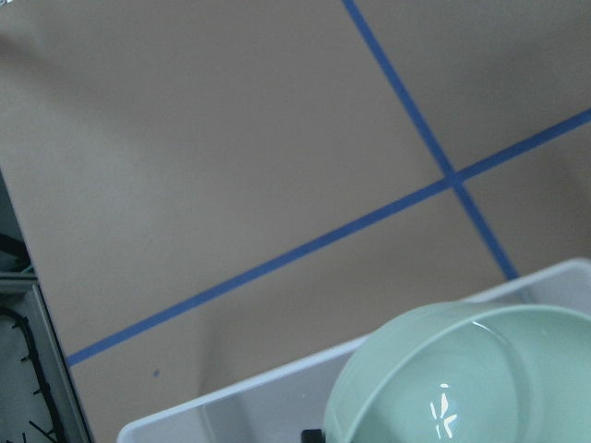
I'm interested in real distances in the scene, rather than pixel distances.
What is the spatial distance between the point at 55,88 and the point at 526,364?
501 millimetres

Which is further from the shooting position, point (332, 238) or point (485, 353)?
point (332, 238)

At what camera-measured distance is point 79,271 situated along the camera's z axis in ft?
1.401

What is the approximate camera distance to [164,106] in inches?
17.19

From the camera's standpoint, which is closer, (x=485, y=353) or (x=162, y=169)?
(x=485, y=353)

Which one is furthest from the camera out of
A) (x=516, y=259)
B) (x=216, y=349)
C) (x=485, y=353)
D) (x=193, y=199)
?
(x=193, y=199)

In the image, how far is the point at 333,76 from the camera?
0.408 metres

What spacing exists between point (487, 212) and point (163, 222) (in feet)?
0.969

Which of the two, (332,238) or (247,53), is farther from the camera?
(247,53)

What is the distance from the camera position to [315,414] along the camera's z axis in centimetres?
36.5

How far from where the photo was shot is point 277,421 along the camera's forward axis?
37.0cm

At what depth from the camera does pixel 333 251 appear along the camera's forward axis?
0.383 metres

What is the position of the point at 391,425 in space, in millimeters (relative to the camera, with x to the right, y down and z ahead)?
(44, 93, 198)

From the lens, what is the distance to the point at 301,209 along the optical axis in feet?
1.293

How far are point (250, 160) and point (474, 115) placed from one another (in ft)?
0.674

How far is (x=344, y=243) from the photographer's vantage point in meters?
0.382

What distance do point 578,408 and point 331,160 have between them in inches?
10.53

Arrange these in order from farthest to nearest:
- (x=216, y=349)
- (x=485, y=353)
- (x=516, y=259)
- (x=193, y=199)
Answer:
(x=193, y=199) → (x=216, y=349) → (x=516, y=259) → (x=485, y=353)

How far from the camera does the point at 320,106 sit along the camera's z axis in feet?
1.330

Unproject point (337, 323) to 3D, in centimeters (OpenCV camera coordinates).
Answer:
(3.6, 8.6, 37.3)

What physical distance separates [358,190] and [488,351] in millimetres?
210

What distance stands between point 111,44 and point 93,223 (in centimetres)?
19.5

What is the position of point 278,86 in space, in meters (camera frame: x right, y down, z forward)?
(-0.017, -0.134, 0.417)
